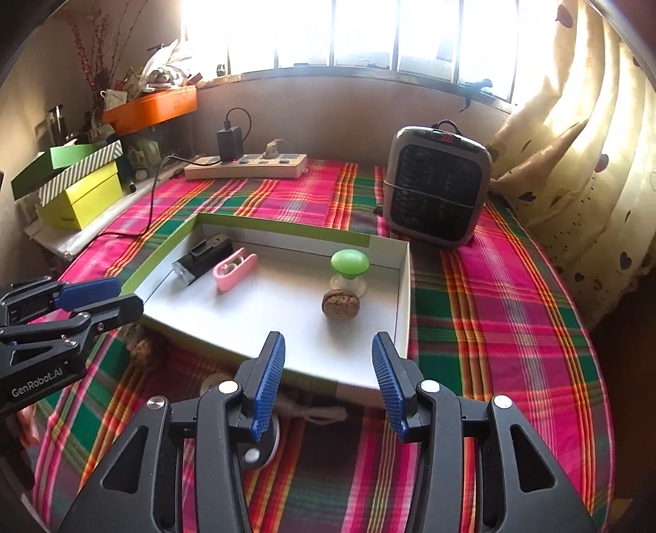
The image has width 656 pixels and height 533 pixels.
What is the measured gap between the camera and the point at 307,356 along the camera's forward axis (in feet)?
0.589

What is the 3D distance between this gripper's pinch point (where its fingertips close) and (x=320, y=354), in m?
0.057

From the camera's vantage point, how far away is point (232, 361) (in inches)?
6.01

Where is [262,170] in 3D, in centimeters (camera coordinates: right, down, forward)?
(-11.6, -19.0, 42.3)

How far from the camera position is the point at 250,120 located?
0.524 m

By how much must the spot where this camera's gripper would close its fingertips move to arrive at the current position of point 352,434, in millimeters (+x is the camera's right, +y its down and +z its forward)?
(16, 66, 10)

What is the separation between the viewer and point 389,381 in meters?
0.085

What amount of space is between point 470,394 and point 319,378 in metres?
0.121

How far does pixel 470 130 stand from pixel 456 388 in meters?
0.525

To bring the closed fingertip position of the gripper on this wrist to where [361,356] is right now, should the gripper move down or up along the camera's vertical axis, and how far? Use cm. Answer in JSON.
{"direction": "down", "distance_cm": 2.5}

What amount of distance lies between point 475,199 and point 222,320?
276 millimetres

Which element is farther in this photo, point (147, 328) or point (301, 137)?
point (301, 137)

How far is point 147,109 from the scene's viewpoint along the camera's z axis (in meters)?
0.364

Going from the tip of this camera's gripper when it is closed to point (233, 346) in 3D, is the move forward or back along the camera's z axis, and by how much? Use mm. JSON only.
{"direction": "forward", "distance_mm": 54}

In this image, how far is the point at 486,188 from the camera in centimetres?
22.0

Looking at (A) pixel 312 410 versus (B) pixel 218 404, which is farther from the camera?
(A) pixel 312 410

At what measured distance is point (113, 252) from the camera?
0.878ft

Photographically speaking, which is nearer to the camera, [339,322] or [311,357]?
[311,357]

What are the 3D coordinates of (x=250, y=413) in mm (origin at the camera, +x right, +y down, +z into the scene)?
(-24, 44, 70)

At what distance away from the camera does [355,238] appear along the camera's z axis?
238 millimetres

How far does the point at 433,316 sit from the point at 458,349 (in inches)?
1.57

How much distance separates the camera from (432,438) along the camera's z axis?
0.054 metres

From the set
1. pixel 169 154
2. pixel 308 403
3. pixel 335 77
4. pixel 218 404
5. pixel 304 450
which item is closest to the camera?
pixel 218 404

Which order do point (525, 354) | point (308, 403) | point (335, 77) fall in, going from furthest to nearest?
1. point (335, 77)
2. point (525, 354)
3. point (308, 403)

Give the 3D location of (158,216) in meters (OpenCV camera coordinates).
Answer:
(-0.271, -0.095, 0.336)

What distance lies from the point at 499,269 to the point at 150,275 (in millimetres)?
398

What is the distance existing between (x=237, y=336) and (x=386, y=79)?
554 mm
